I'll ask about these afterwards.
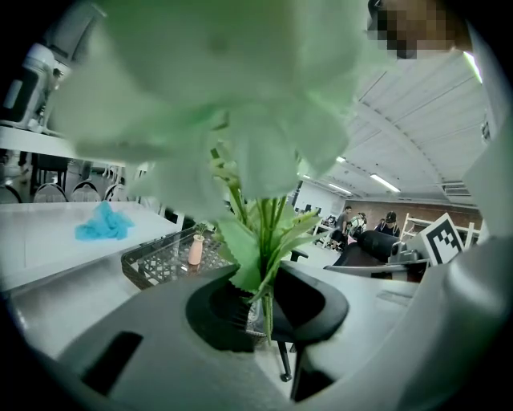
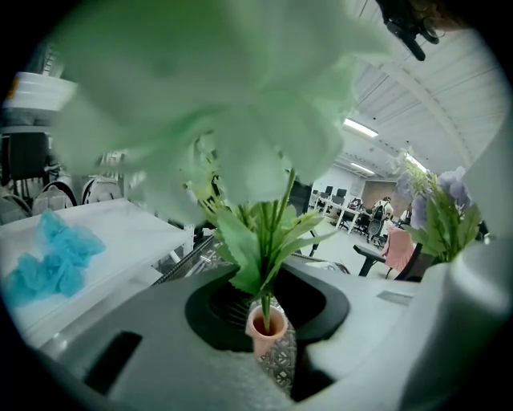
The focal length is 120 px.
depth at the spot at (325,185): 389.0 centimetres
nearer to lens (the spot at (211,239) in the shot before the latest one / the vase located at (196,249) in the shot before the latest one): The vase located at (196,249) in the shot before the latest one
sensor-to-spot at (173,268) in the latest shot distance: 25.8 centimetres
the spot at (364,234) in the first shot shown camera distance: 76.9 centimetres
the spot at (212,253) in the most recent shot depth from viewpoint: 38.7 centimetres
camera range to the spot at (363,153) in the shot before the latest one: 237.0 centimetres
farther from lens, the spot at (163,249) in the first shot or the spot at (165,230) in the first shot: The spot at (165,230) in the first shot
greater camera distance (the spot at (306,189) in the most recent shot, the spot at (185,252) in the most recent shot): The spot at (306,189) in the most recent shot
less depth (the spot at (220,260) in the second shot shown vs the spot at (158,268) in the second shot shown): The spot at (220,260) in the second shot shown
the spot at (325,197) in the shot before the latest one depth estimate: 435.9 centimetres
